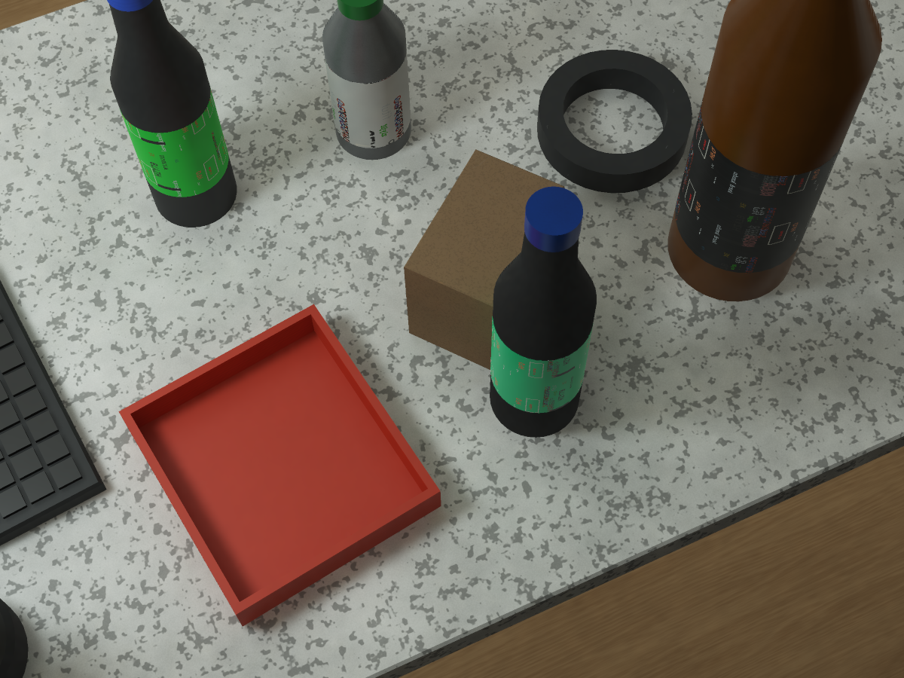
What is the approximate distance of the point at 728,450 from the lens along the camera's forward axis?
0.895 metres

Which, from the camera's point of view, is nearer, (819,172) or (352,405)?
(819,172)

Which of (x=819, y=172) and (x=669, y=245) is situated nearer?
(x=819, y=172)

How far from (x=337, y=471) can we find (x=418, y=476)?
58 mm

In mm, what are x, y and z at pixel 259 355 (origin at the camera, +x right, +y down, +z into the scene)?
(-130, 11, 918)

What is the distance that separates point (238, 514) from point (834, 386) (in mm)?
404

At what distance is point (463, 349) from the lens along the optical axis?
0.915m

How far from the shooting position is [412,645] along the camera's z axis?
0.838 m

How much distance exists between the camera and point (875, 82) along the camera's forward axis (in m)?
1.030

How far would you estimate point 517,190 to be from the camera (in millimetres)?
879

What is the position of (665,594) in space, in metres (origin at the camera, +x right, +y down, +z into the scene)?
(0.280, 0.336, 1.790)

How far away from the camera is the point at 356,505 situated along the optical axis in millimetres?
877

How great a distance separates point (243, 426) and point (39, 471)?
0.133m

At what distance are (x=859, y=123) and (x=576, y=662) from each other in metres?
0.946

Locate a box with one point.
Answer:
(468, 256)

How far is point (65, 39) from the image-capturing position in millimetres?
1055

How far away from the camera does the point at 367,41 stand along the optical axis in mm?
896

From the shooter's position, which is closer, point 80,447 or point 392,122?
point 80,447
